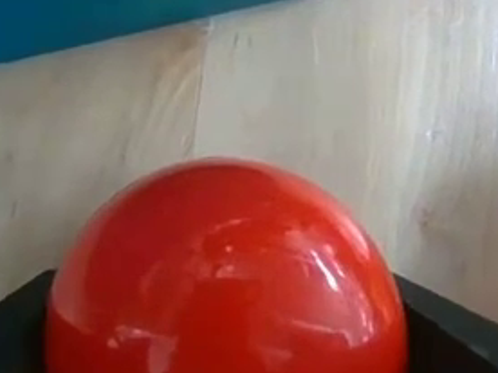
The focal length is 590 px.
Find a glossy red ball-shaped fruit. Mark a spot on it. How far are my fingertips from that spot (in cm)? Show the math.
Where the fingertips would meet: pixel (231, 297), depth ≈ 10.9 cm
Glossy red ball-shaped fruit: pixel (222, 334), depth ≈ 7.4 cm
Ahead = object depth - fingertip depth = 7.4 - 10.9 = -3.5 cm
Right of the fingertips ≈ -0.4 cm
Down from the fingertips ≈ -0.1 cm
Straight-line distance = sqrt(ahead^2 + right^2 + down^2) = sqrt((-3.5)^2 + (-0.4)^2 + (-0.1)^2) = 3.5 cm
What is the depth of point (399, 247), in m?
0.124
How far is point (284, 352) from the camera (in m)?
0.074
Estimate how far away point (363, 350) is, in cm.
7.7
